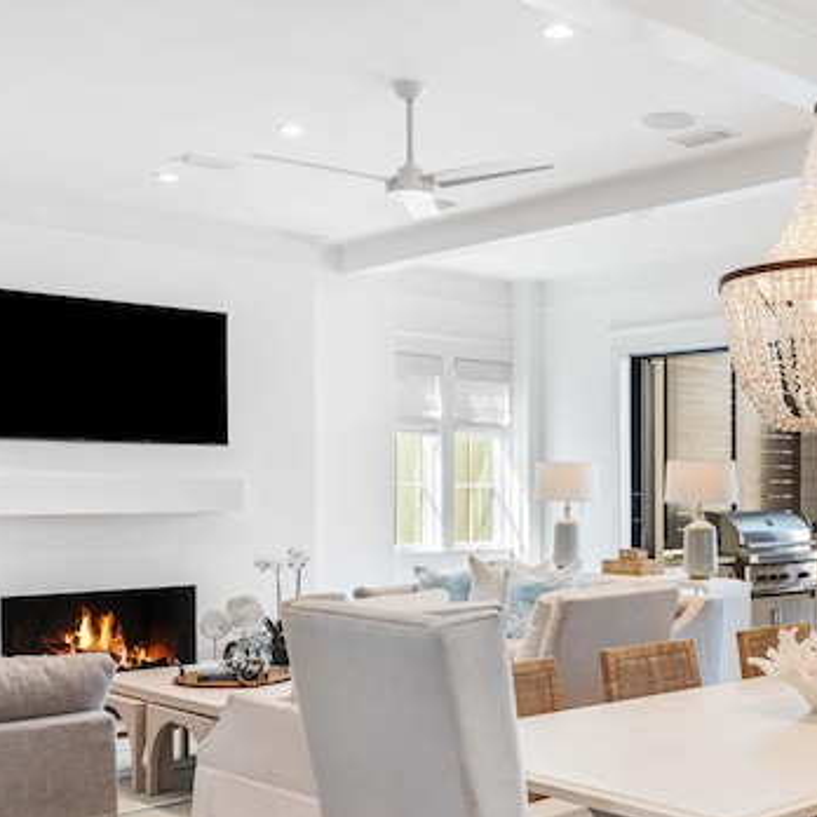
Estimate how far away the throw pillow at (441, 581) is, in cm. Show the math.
Edges: (416, 583), (471, 585)
True size: about 29.6 cm
Apparent size = sqrt((471 - 416)^2 + (585 - 583)^2) = 55 px
Focal length: about 1250 px
Distance from the camera = focal length * true size / apparent size = 1250 * 29.6 / 55 = 672.7 cm
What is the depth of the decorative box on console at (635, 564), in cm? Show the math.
Edges: (601, 562), (662, 562)
True size: about 33.7 cm
Apparent size = 662 - 601 = 61 px
Distance from the camera = focal length * true size / apparent size = 1250 * 33.7 / 61 = 690.6 cm
